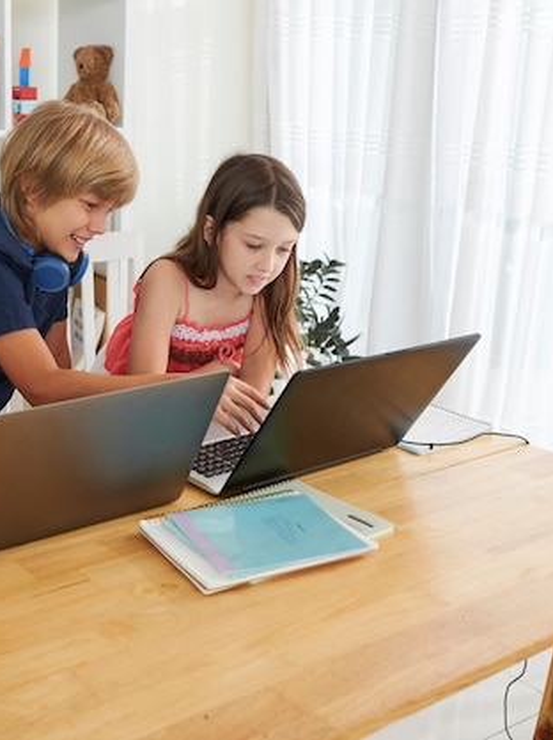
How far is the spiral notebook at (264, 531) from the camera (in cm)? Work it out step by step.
Opposite edges: (177, 569), (380, 519)
Physical size ≈ 25.3 cm
Size in the image = √((380 - 177)² + (569 - 519)²) = 209 px
Focal length ≈ 1090 px
Distance = focal length · physical size / size in the image = 1090 · 25.3 / 209 = 131.9 cm
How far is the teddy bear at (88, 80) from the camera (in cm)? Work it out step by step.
Opposite edges: (108, 45), (109, 121)
Physical size ≈ 21.0 cm
Size in the image = √((109 - 108)² + (121 - 45)²) = 76 px
Distance = focal length · physical size / size in the image = 1090 · 21.0 / 76 = 301.2 cm
